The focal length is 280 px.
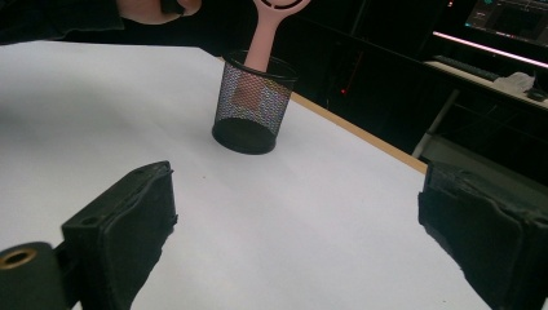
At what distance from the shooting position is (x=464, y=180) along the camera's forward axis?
74mm

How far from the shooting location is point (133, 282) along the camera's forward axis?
0.221 ft

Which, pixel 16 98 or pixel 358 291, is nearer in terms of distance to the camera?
pixel 358 291

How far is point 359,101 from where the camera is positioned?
1.823 m

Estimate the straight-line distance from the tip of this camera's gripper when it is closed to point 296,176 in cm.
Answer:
20.8

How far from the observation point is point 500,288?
0.061 metres

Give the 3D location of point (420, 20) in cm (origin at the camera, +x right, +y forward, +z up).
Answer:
(74.5, 140.9, 68.2)

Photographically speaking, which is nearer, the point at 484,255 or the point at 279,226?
the point at 484,255

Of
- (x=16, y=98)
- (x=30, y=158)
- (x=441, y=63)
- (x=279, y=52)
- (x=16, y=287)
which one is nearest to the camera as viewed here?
(x=16, y=287)

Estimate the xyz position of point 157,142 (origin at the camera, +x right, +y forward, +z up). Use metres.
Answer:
(-0.126, 0.303, 0.013)

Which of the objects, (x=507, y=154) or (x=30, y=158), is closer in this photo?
(x=30, y=158)

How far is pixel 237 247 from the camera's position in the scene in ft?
0.700

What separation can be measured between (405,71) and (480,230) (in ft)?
5.800

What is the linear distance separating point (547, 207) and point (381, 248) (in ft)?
5.491

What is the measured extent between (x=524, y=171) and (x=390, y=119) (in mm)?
711

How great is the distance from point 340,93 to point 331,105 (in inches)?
3.86

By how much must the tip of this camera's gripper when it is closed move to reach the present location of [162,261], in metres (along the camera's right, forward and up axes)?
(-0.083, 0.075, -0.065)

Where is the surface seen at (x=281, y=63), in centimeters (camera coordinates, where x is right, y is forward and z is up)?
(1.0, 34.2, 11.1)

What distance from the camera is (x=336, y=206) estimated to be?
0.290m

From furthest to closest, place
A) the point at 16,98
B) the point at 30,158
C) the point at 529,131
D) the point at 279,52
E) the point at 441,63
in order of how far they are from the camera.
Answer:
1. the point at 279,52
2. the point at 529,131
3. the point at 441,63
4. the point at 16,98
5. the point at 30,158

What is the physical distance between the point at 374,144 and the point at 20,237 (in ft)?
1.578

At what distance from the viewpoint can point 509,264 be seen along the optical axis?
2.33 inches

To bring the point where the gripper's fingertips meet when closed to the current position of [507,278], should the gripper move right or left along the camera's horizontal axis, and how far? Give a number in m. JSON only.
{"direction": "right", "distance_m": 0.041}

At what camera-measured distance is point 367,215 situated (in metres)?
0.291

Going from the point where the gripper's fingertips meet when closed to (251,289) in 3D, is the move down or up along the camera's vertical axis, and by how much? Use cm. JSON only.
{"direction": "down", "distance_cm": 8.4}

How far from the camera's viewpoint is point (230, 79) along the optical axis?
30.1 cm
